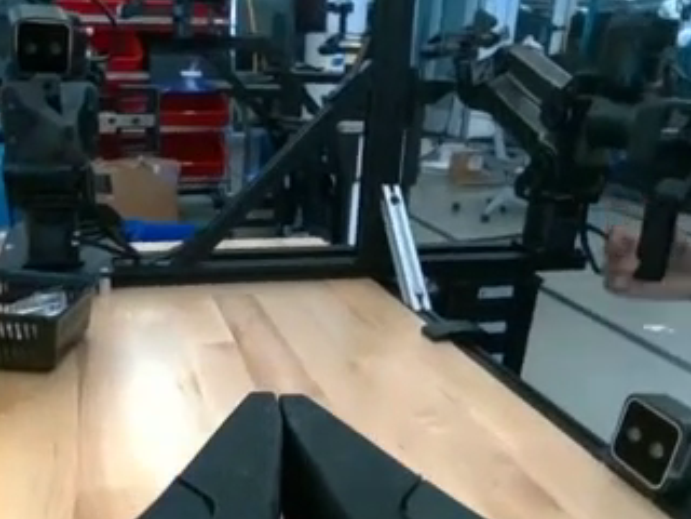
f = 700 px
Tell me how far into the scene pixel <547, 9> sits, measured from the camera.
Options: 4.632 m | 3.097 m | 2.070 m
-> 4.632 m
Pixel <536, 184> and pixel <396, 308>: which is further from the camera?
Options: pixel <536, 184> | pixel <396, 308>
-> pixel <536, 184>
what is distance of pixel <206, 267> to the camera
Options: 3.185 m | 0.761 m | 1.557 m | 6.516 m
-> 0.761 m
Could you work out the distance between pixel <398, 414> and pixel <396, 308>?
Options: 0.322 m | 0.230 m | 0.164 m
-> 0.230 m
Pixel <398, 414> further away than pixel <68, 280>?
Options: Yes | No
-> No
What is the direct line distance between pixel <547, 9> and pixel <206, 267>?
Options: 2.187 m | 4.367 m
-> 4.367 m
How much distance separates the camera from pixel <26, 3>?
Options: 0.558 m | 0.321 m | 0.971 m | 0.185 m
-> 0.558 m
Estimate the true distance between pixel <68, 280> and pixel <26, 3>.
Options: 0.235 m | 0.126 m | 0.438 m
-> 0.235 m
